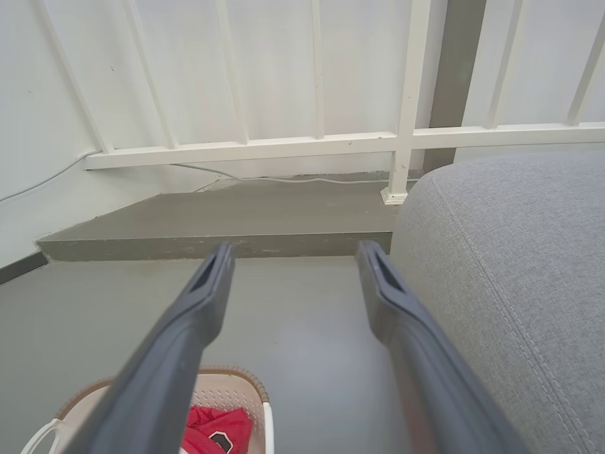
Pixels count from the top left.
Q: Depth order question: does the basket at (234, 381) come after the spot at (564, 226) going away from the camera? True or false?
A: true
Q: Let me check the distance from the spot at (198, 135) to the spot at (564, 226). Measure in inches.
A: That's roughly 37.6 in.
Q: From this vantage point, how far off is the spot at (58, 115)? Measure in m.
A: Somewhere near 0.717 m.
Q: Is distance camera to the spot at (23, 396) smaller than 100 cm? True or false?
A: true
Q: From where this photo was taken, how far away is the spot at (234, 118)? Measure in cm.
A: Roughly 96.2 cm from the viewpoint.
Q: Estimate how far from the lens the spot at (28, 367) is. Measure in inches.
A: Somewhere near 22.1 in.
